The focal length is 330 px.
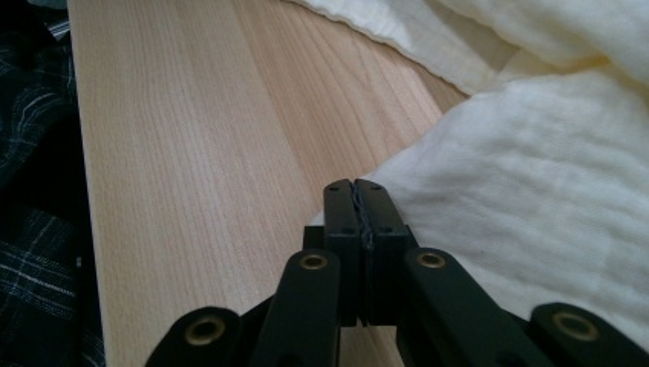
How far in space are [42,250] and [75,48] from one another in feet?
0.362

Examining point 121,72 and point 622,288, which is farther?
point 121,72

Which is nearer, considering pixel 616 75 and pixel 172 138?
pixel 616 75

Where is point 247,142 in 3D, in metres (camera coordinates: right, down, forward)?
(-0.030, -0.016, 0.131)

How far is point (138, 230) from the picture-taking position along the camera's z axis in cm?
12.3

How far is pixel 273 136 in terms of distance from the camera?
131 mm

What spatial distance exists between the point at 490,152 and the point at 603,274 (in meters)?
0.048

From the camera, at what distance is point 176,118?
140mm

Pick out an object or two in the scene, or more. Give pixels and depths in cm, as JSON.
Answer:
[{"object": "cloth", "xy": [534, 190], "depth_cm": 11.1}]

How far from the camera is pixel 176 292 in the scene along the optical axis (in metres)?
0.112

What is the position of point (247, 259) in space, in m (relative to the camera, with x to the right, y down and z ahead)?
(-0.026, 0.026, 0.114)

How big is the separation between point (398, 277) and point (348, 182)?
0.043 metres

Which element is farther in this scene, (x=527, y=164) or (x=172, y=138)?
(x=172, y=138)

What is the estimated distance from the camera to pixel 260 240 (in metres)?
0.116

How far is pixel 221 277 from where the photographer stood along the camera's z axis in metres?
0.113

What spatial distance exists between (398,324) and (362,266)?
0.60 inches

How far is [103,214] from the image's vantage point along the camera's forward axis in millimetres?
127

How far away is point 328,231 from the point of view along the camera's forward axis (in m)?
0.076
